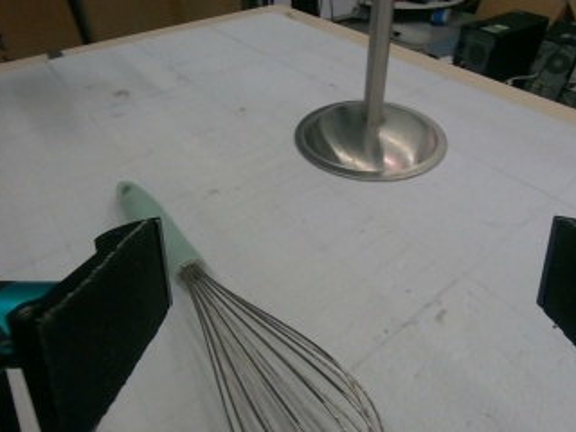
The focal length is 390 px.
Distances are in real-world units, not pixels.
Q: Next, the distance between the point at 285,233 and the point at 557,56. Roughly is fine.
A: 1674 mm
Q: Looking at this photo, what's the depth of the point at 81,42? Roughly is fine.
A: 1841 mm
Q: what is distance of the point at 375,94 to the camera
Roughly is fine.
A: 349 mm
